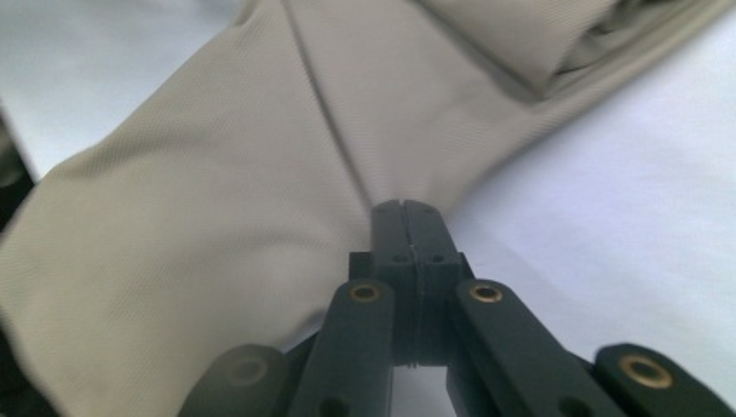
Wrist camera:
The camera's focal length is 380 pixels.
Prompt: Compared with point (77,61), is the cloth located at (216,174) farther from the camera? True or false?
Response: False

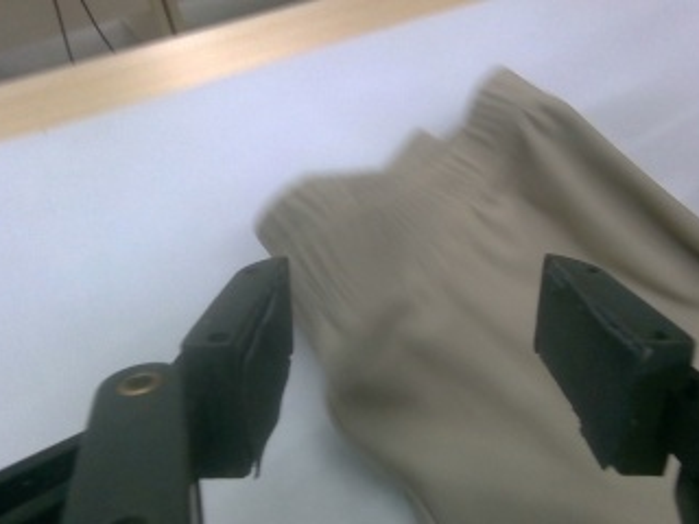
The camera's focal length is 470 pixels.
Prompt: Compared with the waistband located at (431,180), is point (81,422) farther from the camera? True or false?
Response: False

